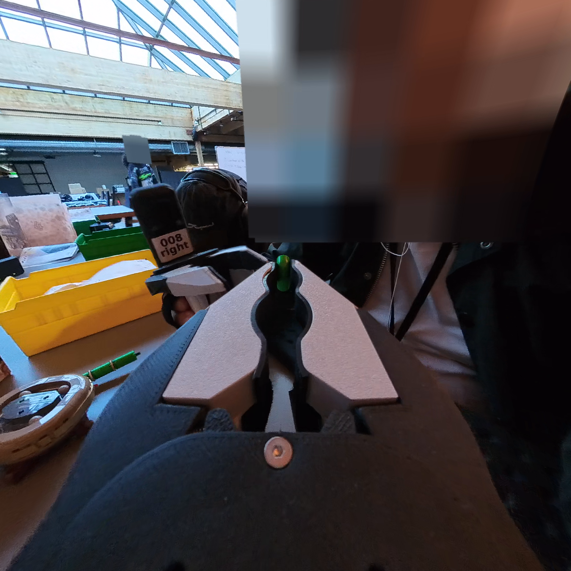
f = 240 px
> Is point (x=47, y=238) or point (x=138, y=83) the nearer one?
Going with point (x=47, y=238).
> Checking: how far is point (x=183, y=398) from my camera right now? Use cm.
It's about 6.5 centimeters away.
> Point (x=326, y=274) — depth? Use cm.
It's roughly 49.3 centimeters from the lens.
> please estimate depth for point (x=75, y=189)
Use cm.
About 475.6 centimeters.
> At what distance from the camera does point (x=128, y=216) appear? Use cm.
The camera is 161.4 centimeters from point (x=128, y=216).
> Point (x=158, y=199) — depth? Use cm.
About 24.9 centimeters from the camera.
